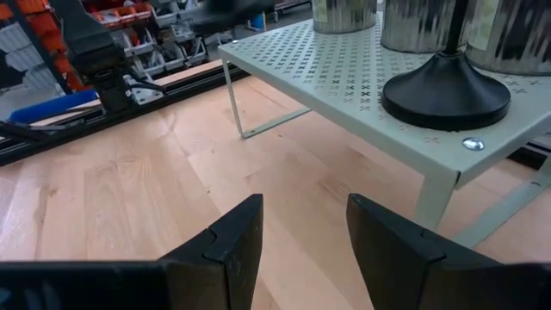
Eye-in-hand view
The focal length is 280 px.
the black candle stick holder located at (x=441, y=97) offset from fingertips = Right by 8 cm, up by 3 cm and forward by 5 cm
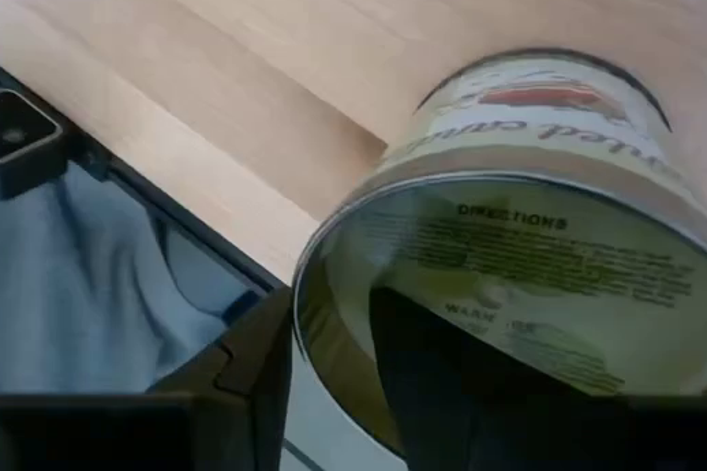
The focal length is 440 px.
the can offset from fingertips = Right by 3 cm, up by 3 cm and back by 2 cm
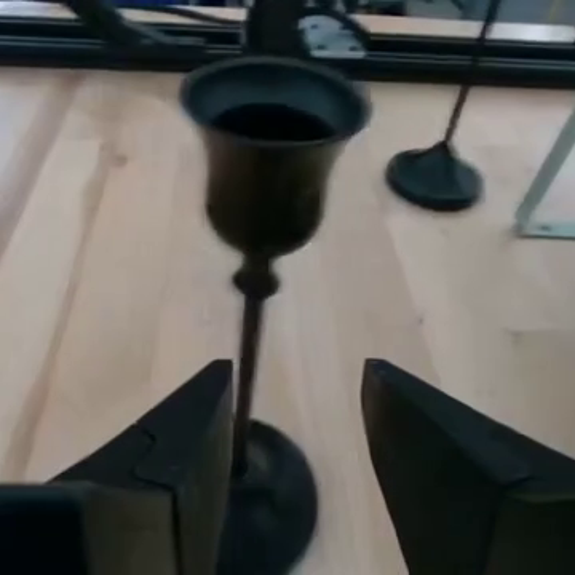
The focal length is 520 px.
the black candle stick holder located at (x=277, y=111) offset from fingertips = Left by 1 cm, up by 5 cm and forward by 1 cm
